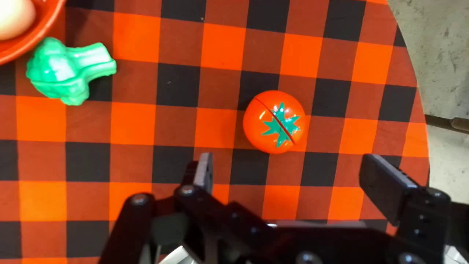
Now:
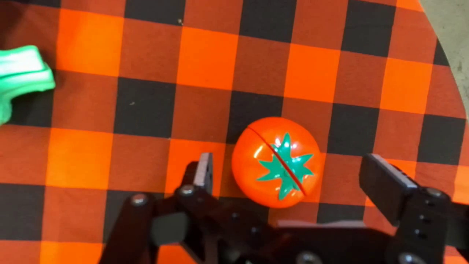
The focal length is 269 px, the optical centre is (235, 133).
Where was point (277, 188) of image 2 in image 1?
[275, 140]
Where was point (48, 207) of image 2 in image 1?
[114, 158]
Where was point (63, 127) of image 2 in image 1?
[120, 101]
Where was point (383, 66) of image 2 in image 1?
[355, 48]
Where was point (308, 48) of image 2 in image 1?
[298, 36]
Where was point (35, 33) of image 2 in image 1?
[97, 32]
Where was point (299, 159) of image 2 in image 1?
[290, 119]
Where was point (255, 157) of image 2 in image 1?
[260, 119]
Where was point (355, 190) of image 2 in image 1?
[332, 142]
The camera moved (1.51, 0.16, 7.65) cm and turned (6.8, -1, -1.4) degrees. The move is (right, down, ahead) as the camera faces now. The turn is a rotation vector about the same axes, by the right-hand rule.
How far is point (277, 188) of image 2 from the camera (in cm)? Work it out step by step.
Match in image 1: (275, 140)
Lens distortion: small
With the camera's turn undone = (275, 140) rotated by (-6.8, 1, 1.4) degrees = (280, 173)
Shift in y = 173 - 188 = -15 px
Pixels from centre = 173 - 133 = 40 px
Depth = (focal length * move down - pixels from centre * move ahead) / shift = (269 * 0.16 - 40 * 7.65) / (-15) = (43.04 - 306) / (-15) = -262.96 / (-15) = 17.5 cm
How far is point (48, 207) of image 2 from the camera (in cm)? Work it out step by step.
Match in image 1: (114, 158)
Lens distortion: small
With the camera's turn undone = (114, 158) rotated by (-6.8, 1, 1.4) degrees = (117, 187)
Shift in x = 117 - 48 = 69 px
Pixels from centre = 117 - 235 = -118 px
Depth = (focal length * move right - pixels from centre * move ahead) / shift = (269 * 1.51 - (-118) * 7.65) / 69 = (406.19 - (-902.7)) / 69 = 1308.89 / 69 = 19.0 cm
